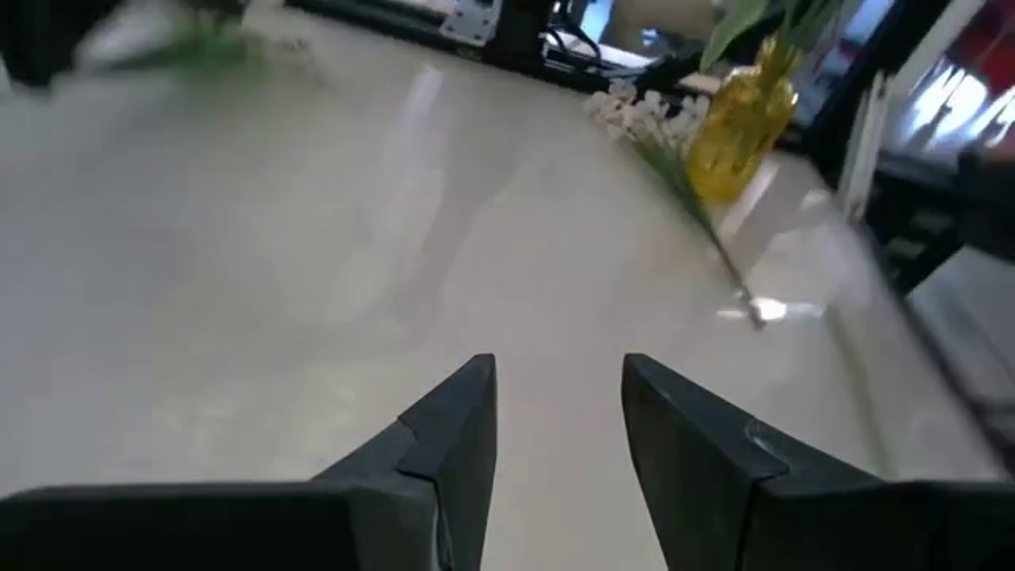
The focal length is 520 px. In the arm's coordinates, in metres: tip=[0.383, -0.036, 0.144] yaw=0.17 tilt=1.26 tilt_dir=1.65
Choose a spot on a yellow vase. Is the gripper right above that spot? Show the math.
Yellow vase: pixel (752, 108)
Where the gripper would land: below the image
Gap right in the image ~ 0.197 m
Gap up in the image ~ 0.350 m
Image right, in the arm's axes = (cos(yaw), sin(yaw)) = (cos(0.17), sin(0.17)) = (0.986, 0.169)
Image up, in the arm's axes = (-sin(yaw), cos(yaw)) = (-0.169, 0.986)
Move = gap right * image right + gap up * image up = 0.197 * (0.986, 0.169) + 0.350 * (-0.169, 0.986) = (0.135, 0.378) m
Goal = tip + move = (0.383, -0.036) + (0.135, 0.378) = (0.518, 0.342) m
Length of the move = sqrt(0.135**2 + 0.378**2) = 0.401 m
Lined up (within 0.02 m)? 0.401 >= 0.02, so no
